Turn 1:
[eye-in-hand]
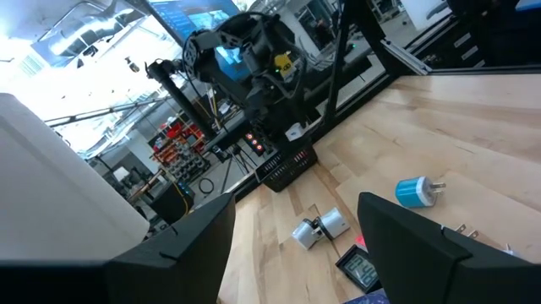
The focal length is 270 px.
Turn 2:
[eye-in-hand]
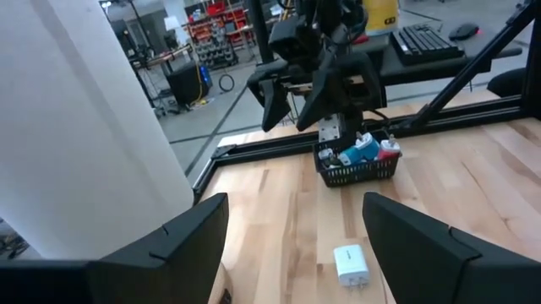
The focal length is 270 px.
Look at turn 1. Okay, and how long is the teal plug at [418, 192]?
5.0 centimetres.
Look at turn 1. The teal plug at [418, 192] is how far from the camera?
30.7 centimetres.
